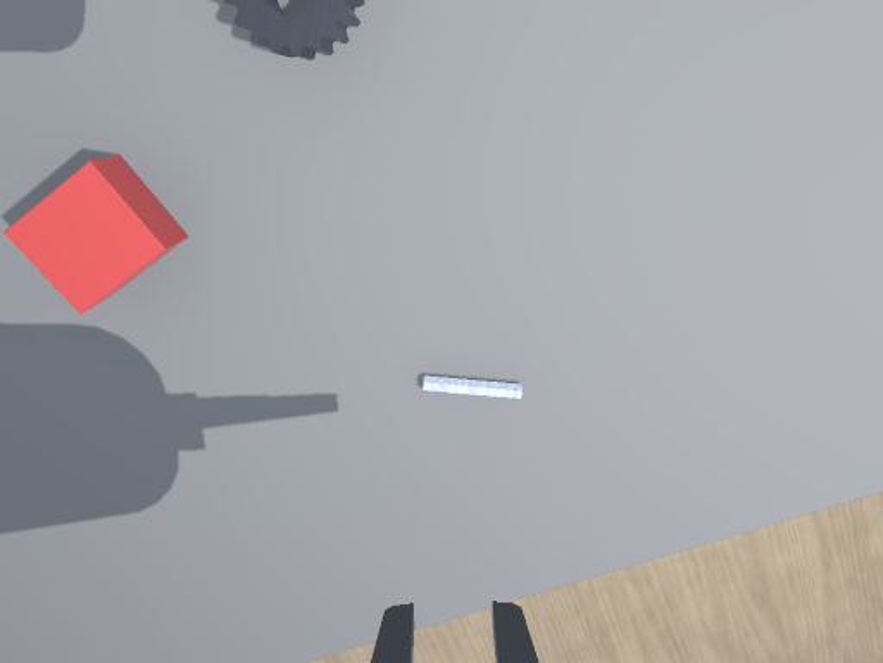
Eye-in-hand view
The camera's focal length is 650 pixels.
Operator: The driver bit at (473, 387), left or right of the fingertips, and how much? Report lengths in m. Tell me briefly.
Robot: 0.008 m to the right.
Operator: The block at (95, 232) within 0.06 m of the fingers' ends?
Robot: no
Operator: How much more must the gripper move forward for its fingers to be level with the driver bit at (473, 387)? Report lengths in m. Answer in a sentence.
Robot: The driver bit at (473, 387) is 0.089 m ahead.
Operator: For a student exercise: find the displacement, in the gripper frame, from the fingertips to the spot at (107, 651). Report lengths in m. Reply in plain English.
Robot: To get to the spot at (107, 651): 0.129 m to the left, 0.109 m down and 0.094 m forward.
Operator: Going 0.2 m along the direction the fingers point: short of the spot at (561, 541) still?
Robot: no
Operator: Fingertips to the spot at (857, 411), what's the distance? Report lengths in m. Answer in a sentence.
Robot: The fingertips are 0.163 m from the spot at (857, 411).
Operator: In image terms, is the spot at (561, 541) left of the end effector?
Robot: no
